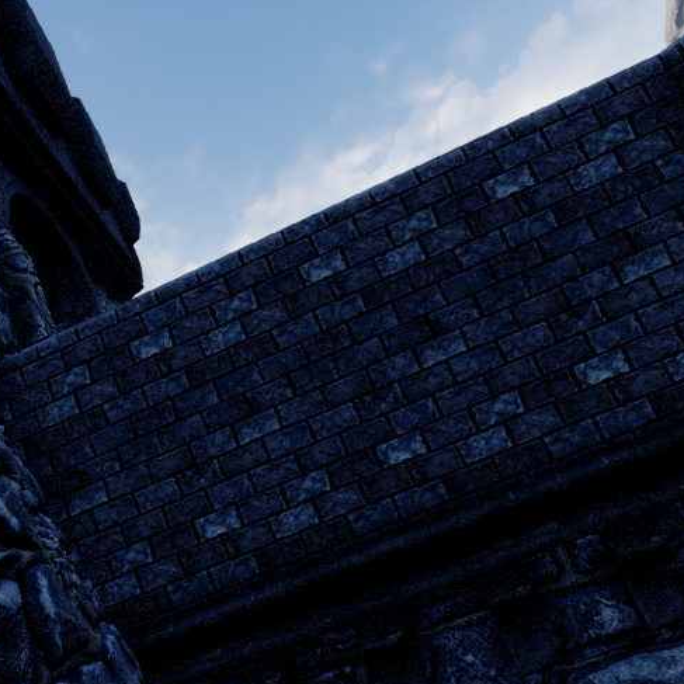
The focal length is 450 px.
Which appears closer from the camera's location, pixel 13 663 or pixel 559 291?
pixel 13 663

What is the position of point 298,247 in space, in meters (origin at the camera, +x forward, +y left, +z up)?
(3.55, 0.35, 0.73)

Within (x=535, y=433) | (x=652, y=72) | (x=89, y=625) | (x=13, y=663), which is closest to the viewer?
(x=13, y=663)

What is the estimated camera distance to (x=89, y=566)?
3.40m

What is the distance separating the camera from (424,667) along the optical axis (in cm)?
358

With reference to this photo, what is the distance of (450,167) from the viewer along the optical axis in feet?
11.6

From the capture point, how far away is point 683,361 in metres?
3.24

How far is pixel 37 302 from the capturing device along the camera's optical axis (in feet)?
16.0

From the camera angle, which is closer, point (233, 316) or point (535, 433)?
point (535, 433)

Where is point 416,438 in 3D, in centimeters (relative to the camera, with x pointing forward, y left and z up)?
(332, -54, -72)

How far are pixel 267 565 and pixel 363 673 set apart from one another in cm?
131

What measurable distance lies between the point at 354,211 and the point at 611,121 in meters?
1.97

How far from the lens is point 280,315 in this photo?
3.50 metres

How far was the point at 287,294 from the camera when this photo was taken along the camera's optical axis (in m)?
3.52

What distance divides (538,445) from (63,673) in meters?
3.08

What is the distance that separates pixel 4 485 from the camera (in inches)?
90.8

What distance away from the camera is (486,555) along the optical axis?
10.7 ft

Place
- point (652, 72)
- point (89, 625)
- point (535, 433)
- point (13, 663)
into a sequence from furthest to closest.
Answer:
point (652, 72)
point (535, 433)
point (89, 625)
point (13, 663)

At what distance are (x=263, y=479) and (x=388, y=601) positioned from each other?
1.28 metres

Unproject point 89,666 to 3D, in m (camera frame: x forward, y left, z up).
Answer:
(2.11, 1.25, -1.61)

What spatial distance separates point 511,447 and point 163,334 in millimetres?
2790

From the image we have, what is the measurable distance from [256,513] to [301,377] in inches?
42.9

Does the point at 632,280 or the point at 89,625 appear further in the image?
the point at 632,280
